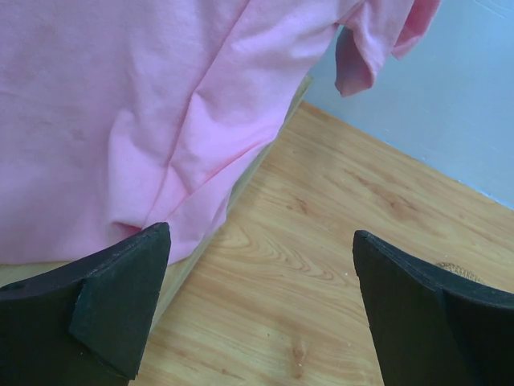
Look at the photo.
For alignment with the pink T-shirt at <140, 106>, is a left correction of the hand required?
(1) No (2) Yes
2
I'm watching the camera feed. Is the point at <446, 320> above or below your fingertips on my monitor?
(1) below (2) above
1
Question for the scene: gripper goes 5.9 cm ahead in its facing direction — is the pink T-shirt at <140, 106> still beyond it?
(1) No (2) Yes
2
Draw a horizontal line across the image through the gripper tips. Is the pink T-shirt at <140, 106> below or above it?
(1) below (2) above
2
